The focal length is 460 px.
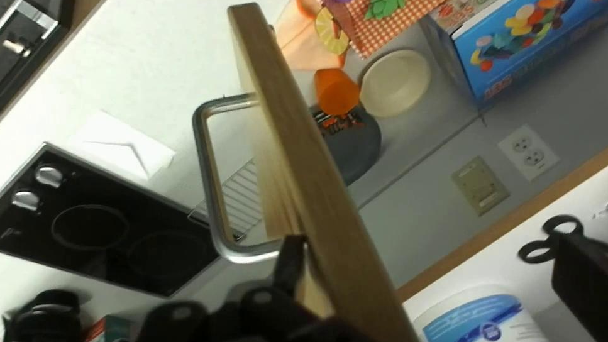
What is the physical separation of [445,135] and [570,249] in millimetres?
859

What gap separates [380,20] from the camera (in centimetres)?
76.1

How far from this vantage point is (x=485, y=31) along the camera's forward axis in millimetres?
702

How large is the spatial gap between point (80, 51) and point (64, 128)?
15.2cm

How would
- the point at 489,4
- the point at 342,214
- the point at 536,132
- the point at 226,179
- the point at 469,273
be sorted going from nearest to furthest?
1. the point at 342,214
2. the point at 469,273
3. the point at 489,4
4. the point at 536,132
5. the point at 226,179

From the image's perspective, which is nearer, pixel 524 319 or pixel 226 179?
pixel 524 319

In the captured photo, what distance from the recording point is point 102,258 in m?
1.053

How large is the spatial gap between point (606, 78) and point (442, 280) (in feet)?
1.861

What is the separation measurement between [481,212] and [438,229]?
0.292 ft

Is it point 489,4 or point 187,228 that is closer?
point 489,4

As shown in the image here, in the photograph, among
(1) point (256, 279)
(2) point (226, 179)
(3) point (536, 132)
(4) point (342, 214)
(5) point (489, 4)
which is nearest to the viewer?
(4) point (342, 214)

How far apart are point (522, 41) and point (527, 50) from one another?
25 mm

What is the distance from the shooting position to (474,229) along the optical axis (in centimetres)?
83.4

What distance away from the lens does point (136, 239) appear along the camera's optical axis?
1.041 meters

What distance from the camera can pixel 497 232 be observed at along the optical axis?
1.569 ft

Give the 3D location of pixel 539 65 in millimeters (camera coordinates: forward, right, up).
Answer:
(791, 414, 187)

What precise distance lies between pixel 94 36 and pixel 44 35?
0.223m

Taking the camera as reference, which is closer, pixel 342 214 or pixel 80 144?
pixel 342 214

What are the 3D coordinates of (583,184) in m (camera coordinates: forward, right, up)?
(0.447, 0.283, -0.014)

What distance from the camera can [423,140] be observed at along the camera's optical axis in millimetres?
990

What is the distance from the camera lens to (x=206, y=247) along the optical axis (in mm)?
1118

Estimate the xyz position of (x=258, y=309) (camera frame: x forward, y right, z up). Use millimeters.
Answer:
(110, -11, -33)

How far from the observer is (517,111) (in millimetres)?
885
